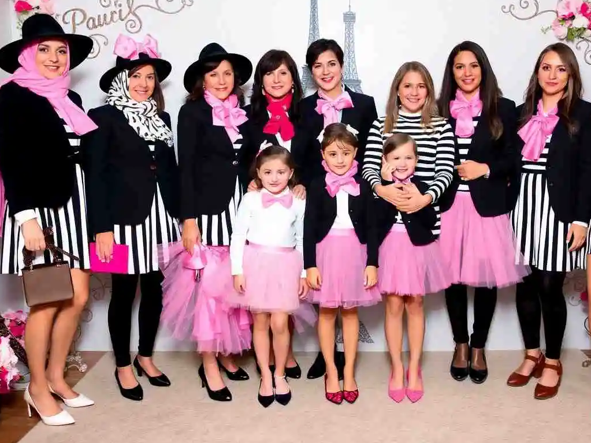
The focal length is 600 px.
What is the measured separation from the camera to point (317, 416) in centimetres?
282

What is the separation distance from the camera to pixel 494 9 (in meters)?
3.42

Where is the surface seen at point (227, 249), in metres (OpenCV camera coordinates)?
(-0.33, 0.14, 2.99)

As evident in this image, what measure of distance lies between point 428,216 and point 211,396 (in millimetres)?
1405

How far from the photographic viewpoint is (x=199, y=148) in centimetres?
296

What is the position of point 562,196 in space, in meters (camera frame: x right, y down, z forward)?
(1.26, -0.12, 2.73)

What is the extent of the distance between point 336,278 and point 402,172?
1.88 feet

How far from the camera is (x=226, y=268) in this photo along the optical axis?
2936mm

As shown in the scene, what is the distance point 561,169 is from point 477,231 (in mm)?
485

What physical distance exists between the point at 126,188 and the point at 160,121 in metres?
0.39

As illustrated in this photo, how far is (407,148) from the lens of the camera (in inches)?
106

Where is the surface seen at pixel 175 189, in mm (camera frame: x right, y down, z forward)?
(-595, -160, 3067)

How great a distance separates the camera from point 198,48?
3572 mm

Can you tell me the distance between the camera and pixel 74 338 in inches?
140

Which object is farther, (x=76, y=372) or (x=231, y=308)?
(x=76, y=372)

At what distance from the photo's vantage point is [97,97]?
12.0 ft

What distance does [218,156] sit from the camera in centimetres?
296

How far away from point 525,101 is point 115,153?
6.58ft

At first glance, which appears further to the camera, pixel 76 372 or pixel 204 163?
pixel 76 372

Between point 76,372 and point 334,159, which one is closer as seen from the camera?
point 334,159

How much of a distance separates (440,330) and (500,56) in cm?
169
